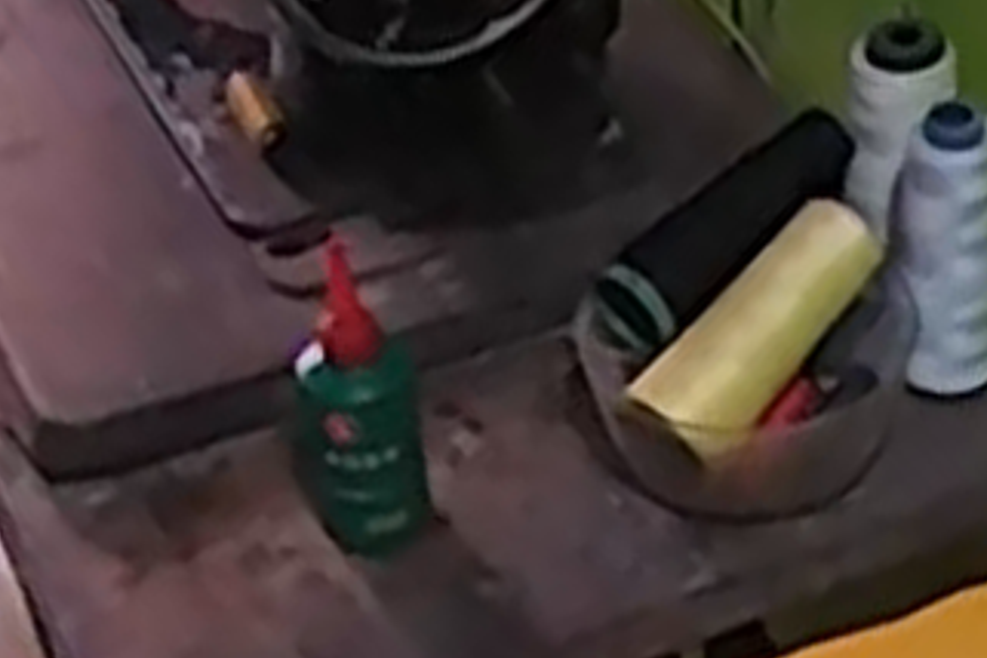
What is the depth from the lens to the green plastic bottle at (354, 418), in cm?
84.5
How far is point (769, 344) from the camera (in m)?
0.844
